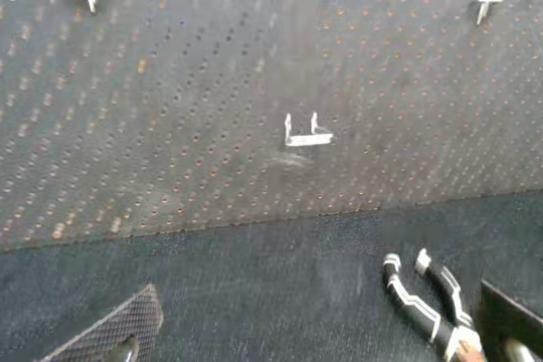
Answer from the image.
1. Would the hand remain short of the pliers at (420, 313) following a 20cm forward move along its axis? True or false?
false
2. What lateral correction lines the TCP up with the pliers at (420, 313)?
8cm to the right
